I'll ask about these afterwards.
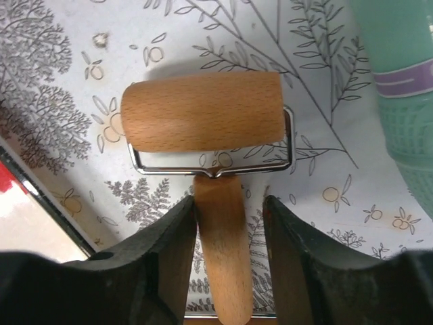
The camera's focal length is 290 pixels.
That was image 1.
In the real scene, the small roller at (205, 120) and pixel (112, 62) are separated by 0.055 m, point to point.
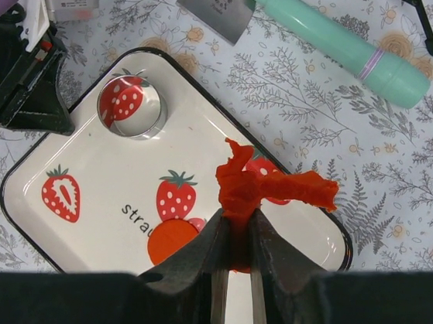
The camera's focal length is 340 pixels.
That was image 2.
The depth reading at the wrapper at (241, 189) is 0.136 m.
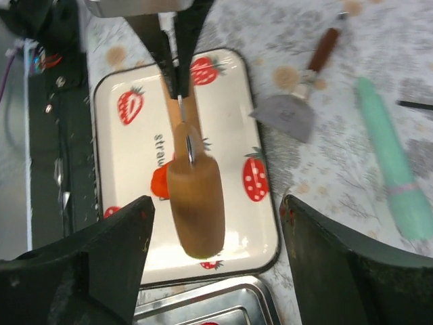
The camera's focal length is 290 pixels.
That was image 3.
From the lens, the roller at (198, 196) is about 0.153 m away.
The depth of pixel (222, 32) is 0.503 m.
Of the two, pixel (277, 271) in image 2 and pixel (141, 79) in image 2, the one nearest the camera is pixel (277, 271) in image 2.
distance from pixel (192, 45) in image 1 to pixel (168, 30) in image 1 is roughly 0.011 m
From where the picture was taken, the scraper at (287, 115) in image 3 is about 0.433 m away.
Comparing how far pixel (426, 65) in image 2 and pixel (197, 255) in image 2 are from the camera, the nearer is pixel (197, 255) in image 2.
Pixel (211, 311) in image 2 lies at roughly 0.077 m from the camera.
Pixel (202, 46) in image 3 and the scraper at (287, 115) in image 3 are 0.196 m apart.
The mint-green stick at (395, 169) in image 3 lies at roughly 0.380 m from the camera.
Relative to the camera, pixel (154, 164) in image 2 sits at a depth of 0.405 m.
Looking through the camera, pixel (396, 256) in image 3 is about 0.072 m away.
